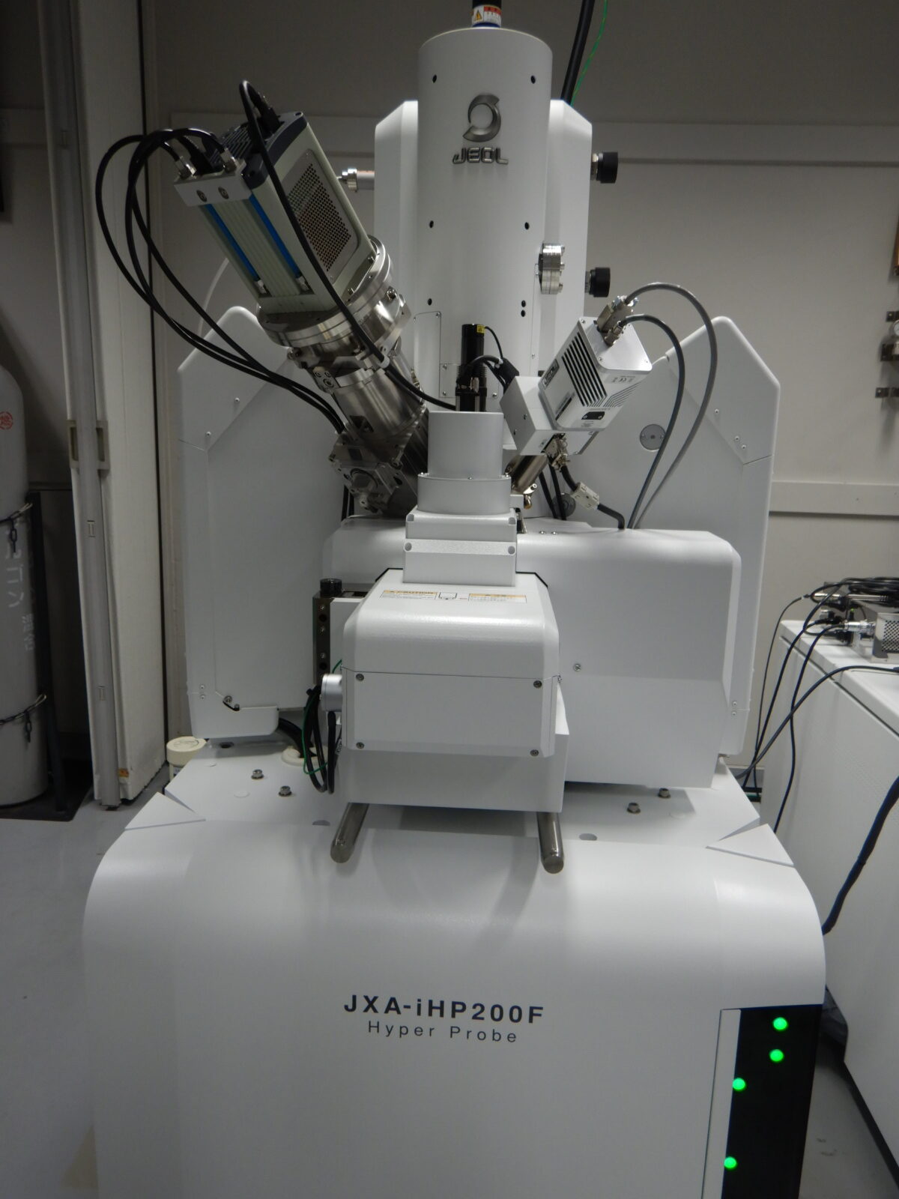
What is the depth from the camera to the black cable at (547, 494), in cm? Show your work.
Opposite edges: (540, 473), (556, 518)
True span across the line of sight ≈ 7.1 cm
Span in pixels = sqrt((556 - 540)^2 + (518 - 473)^2) = 48 px
Focal length ≈ 830 px
Depth = focal length * true span / span in pixels = 830 * 7.1 / 48 = 122.8 cm
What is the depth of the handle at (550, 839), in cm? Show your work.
Opposite edges: (547, 812), (553, 874)
True span across the line of sight ≈ 7.6 cm
Span in pixels = sqrt((553 - 547)^2 + (874 - 812)^2) = 62 px
Depth = focal length * true span / span in pixels = 830 * 7.6 / 62 = 101.7 cm
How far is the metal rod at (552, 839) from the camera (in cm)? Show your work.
Opposite edges: (547, 812), (553, 874)
True span across the line of sight ≈ 7.6 cm
Span in pixels = sqrt((553 - 547)^2 + (874 - 812)^2) = 62 px
Depth = focal length * true span / span in pixels = 830 * 7.6 / 62 = 101.7 cm
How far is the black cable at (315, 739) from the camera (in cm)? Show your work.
Opposite edges: (309, 689), (317, 791)
True span across the line of sight ≈ 13.1 cm
Span in pixels = sqrt((317 - 309)^2 + (791 - 689)^2) = 102 px
Depth = focal length * true span / span in pixels = 830 * 13.1 / 102 = 106.6 cm
